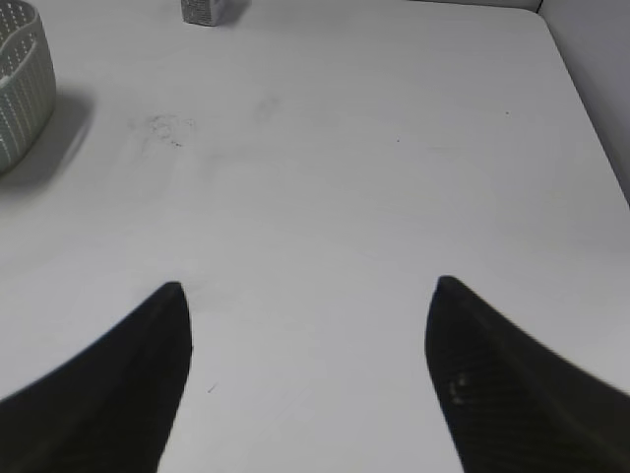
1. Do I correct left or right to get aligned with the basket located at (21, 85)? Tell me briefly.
For the basket located at (21, 85), it's left.
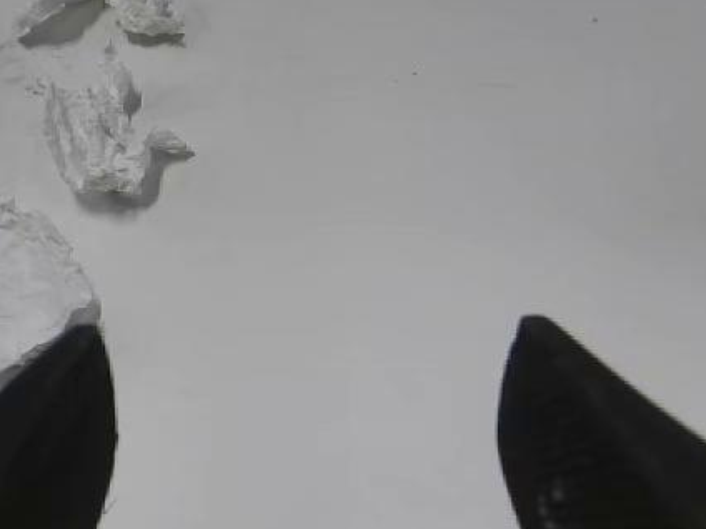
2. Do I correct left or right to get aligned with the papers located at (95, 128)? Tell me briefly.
For the papers located at (95, 128), it's left.
